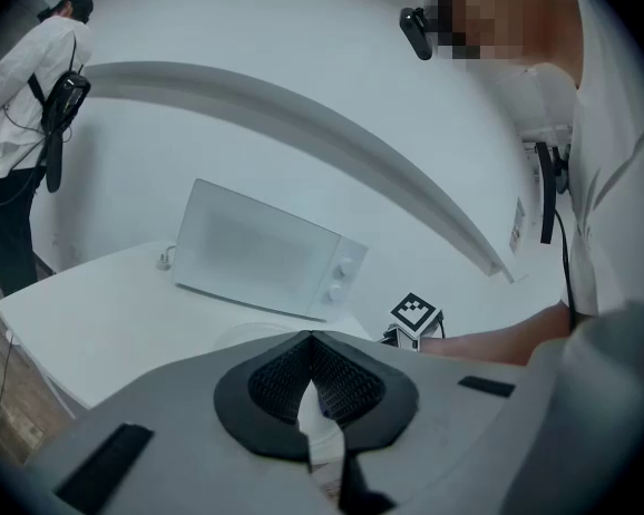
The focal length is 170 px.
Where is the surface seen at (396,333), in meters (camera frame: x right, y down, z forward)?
(0.121, 0.124, 0.253)

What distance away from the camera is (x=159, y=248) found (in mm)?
439

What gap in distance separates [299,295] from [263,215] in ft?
0.732

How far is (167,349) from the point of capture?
0.608ft

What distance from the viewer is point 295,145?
0.707m

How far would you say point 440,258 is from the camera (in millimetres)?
1144

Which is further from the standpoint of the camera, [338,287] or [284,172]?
[284,172]

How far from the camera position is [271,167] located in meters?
0.705

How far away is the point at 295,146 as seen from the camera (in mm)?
708

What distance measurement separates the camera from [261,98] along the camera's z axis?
0.573 m

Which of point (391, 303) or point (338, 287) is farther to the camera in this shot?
point (391, 303)

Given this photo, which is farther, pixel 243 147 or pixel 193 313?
pixel 243 147

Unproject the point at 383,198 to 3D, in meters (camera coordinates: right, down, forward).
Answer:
(0.354, -0.329, 0.899)

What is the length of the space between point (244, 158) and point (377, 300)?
110.4 cm

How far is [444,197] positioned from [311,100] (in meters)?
0.892

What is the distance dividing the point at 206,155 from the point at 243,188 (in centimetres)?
25.1

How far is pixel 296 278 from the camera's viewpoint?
419 mm
